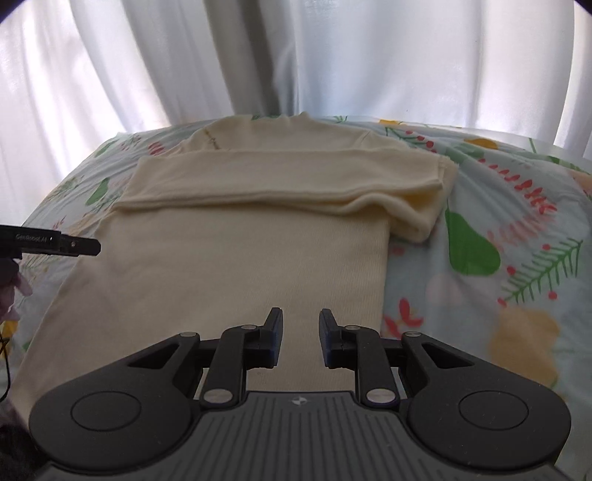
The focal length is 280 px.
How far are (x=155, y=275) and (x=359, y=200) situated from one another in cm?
21.1

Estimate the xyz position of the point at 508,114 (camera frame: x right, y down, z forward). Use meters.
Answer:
(0.363, -0.237, 0.335)

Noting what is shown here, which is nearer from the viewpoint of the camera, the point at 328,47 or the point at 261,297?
the point at 261,297

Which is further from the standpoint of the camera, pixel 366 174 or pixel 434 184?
pixel 366 174

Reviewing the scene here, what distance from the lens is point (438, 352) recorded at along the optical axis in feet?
0.244

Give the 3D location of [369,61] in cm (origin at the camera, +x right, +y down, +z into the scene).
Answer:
(11.7, -32.1, 37.7)

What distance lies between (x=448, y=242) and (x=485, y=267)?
0.139ft

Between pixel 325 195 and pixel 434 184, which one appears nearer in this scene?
pixel 434 184

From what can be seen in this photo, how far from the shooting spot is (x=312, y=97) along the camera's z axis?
18.28 inches

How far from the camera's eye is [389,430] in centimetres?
4.4

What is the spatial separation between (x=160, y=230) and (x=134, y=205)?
0.269ft

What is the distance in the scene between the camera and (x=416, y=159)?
0.895 ft

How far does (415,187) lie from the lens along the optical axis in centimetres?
23.1

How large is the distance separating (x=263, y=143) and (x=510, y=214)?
0.346 m

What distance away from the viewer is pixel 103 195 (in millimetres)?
411

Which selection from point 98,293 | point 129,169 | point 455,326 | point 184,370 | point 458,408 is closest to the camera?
point 458,408

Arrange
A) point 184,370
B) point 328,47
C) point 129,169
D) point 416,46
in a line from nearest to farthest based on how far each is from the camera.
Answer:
point 184,370, point 416,46, point 328,47, point 129,169

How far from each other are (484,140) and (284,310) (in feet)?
1.389

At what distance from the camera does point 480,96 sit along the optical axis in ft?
1.127

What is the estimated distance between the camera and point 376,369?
0.067 m

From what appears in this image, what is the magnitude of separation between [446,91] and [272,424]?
51.5 centimetres

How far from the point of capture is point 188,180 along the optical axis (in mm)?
335

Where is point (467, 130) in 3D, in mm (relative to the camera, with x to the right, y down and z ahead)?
(291, -209, 383)
